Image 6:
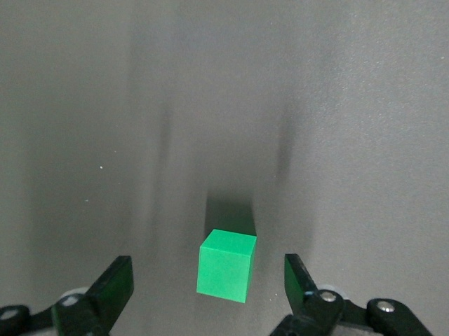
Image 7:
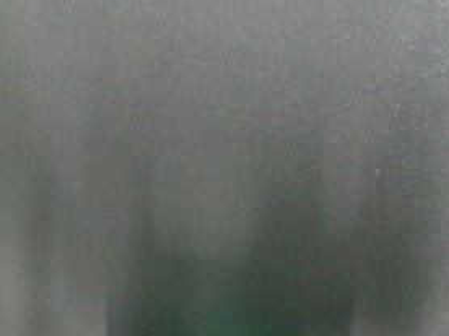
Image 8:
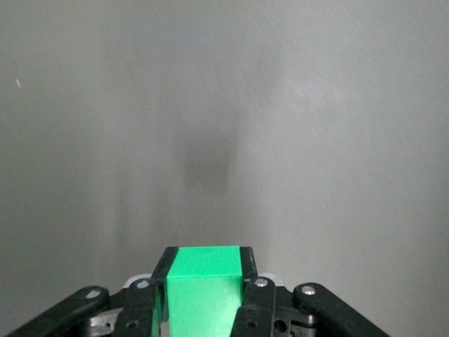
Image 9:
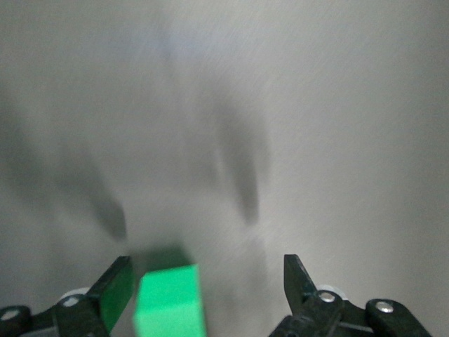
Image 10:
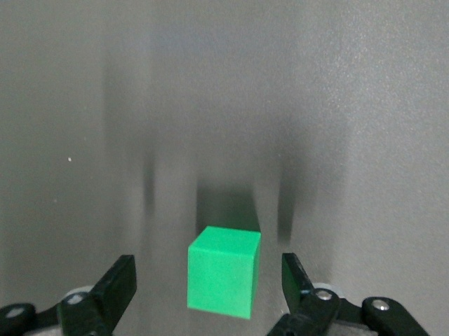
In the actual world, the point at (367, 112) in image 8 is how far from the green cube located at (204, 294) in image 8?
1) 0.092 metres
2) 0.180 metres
2)
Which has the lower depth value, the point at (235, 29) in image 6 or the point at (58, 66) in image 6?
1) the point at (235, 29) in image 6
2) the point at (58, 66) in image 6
1)
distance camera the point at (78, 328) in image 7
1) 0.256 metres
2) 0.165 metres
2)
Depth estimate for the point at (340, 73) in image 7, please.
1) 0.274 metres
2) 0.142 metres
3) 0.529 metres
2)
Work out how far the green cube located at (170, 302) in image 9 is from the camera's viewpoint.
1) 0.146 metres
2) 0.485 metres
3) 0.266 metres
1)
